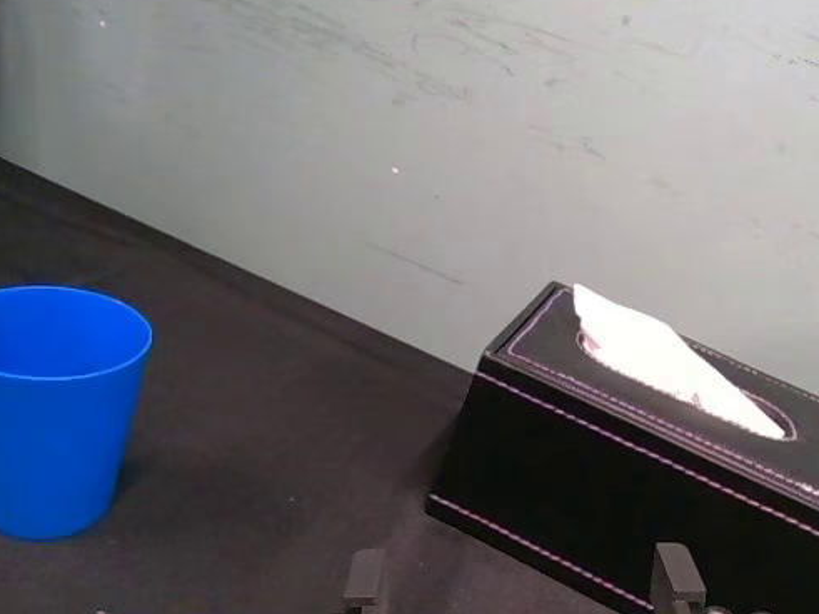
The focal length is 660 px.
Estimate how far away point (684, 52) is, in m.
0.565
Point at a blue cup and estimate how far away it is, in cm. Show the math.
Pixel: (44, 364)
Edges: (45, 287), (45, 538)
Size in pixels = 538 - 287 = 251 px
True size ≈ 9.5 cm
Distance = focal length × true size / size in pixels = 660 × 9.5 / 251 = 25.0 cm
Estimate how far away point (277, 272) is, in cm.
79.1
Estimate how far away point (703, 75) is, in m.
0.566
